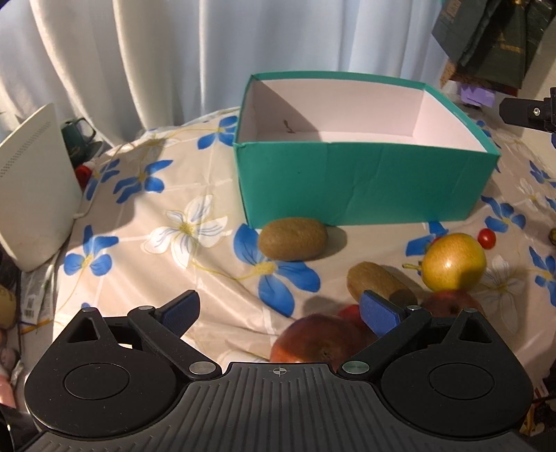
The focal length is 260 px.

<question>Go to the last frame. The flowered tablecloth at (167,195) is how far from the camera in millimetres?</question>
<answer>About 325 mm.</answer>
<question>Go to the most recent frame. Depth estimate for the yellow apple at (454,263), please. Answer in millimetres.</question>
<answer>About 183 mm.</answer>
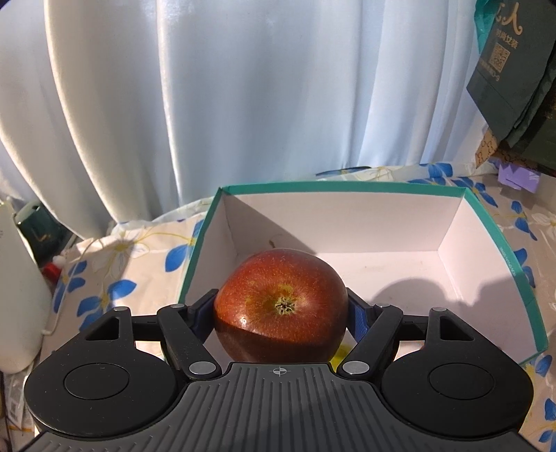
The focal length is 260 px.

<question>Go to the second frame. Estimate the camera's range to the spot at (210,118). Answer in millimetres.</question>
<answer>About 338 mm.</answer>
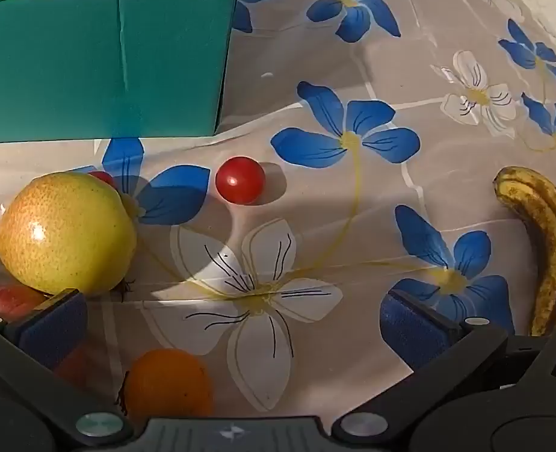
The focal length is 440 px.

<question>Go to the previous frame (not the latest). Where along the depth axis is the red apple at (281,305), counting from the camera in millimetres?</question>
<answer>About 104 mm.</answer>
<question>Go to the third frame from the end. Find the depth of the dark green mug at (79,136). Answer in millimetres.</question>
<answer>About 391 mm.</answer>
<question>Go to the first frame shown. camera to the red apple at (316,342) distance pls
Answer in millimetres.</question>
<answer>About 152 mm.</answer>
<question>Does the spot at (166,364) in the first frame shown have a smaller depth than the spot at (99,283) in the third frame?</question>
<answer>Yes.</answer>
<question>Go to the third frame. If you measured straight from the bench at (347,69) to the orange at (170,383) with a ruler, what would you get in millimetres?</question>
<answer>About 253 mm.</answer>
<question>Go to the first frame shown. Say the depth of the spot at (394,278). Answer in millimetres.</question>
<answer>About 194 mm.</answer>
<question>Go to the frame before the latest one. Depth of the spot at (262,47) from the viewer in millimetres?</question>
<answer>About 294 mm.</answer>
